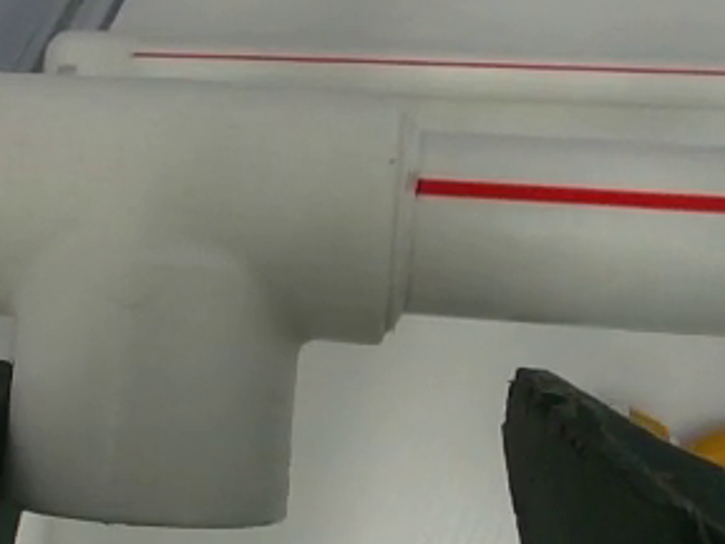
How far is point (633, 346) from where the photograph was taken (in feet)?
1.667

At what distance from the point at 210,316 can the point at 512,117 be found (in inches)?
17.55

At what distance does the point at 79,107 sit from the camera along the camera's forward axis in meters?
0.111

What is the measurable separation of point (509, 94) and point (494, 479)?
0.665 feet

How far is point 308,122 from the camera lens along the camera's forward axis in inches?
4.41

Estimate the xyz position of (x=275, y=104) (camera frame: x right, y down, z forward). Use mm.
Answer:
(-10, -19, 114)

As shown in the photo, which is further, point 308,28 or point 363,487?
point 308,28

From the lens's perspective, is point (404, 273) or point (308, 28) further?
point (308, 28)

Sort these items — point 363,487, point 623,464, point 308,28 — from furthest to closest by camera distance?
point 308,28 > point 363,487 > point 623,464

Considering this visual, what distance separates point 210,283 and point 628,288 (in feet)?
0.157

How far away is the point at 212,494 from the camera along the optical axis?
0.365 feet

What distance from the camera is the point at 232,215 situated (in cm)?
10.9

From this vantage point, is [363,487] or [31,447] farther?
[363,487]

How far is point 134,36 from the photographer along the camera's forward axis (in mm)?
539

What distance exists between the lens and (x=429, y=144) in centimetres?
11.6

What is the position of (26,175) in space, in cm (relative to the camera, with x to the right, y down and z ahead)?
(-3.8, -1.1, 10.8)

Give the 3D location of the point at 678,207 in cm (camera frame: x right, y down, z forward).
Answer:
(3.6, -0.7, 11.5)

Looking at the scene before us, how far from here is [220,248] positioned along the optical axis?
0.358 feet

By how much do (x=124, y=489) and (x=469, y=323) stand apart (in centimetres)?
40.9

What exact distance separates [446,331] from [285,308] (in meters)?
0.400

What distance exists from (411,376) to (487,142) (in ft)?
1.282

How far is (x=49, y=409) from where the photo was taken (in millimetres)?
111

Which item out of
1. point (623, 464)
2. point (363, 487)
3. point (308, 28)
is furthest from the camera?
point (308, 28)
